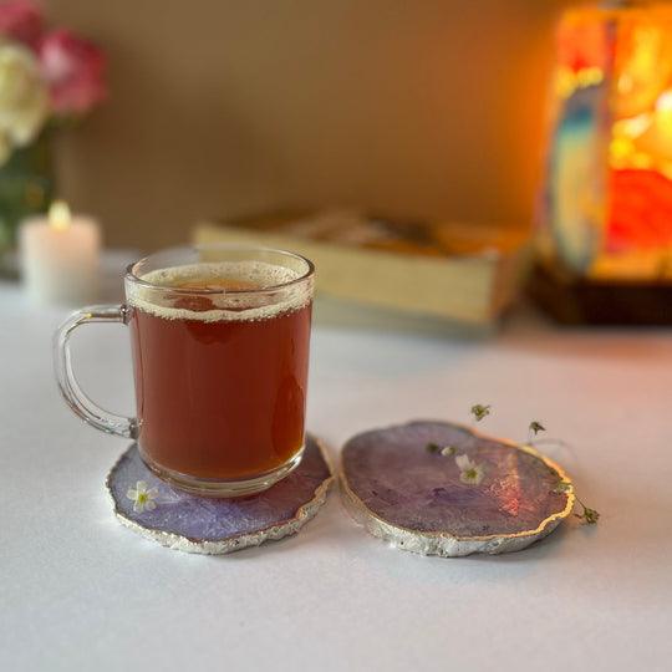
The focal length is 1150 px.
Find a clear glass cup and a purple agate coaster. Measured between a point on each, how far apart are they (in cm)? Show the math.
Clear glass cup: at (209, 365), depth ≈ 46.5 cm
Purple agate coaster: at (441, 493), depth ≈ 48.9 cm
Gap across the image ≈ 11.1 cm
Depth gap = 48.9 − 46.5 = 2.4 cm
Total distance = √(gap across the image² + depth gap²) = √(11.1² + 2.4²) = 11.4 cm
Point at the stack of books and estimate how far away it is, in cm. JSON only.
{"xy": [395, 260], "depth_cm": 68.5}
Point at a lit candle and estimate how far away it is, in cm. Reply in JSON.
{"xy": [60, 256], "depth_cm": 73.9}
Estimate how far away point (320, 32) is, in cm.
79.6
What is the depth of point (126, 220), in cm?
88.5
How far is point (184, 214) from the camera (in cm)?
87.3
